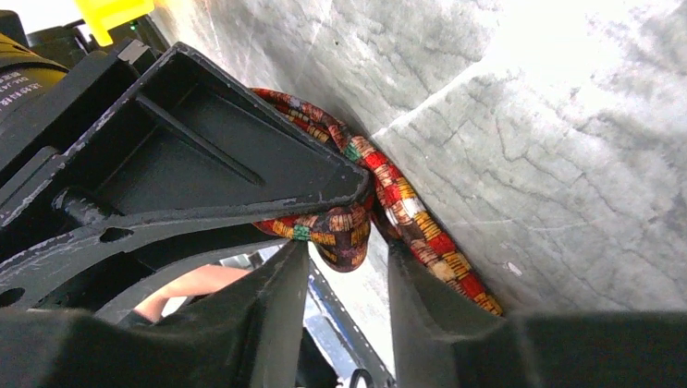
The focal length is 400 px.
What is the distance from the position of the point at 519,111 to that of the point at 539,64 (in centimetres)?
1.1

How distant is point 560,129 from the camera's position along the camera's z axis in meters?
0.07

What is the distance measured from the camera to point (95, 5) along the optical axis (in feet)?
1.15

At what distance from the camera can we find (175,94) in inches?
5.69

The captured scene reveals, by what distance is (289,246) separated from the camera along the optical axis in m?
0.13

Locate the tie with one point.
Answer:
[407, 212]

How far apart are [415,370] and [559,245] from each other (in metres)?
0.04

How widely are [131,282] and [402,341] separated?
11.9 cm

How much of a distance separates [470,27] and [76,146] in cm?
11.7

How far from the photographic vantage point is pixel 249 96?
138mm

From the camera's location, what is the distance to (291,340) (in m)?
0.11

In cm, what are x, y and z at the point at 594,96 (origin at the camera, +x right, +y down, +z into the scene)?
(4.0, -1.5, 6.1)

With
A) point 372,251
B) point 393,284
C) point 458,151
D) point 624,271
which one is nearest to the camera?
point 624,271

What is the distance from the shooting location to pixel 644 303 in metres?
0.07

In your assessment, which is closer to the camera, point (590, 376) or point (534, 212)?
point (590, 376)

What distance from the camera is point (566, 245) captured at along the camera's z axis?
0.271 ft

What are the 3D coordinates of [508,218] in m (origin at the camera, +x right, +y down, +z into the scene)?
(0.040, 0.006, 0.095)
